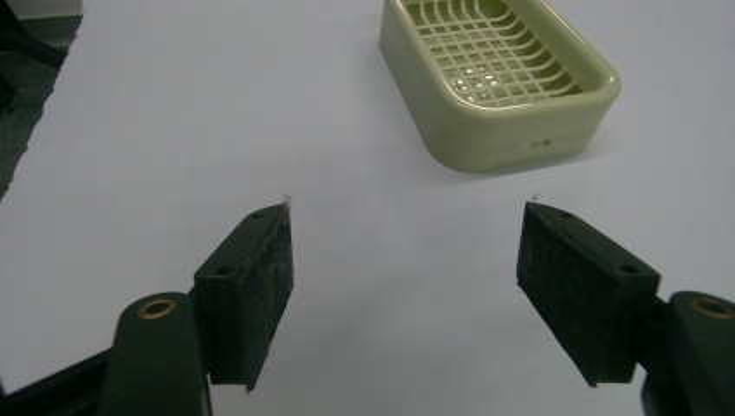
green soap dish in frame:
Yes
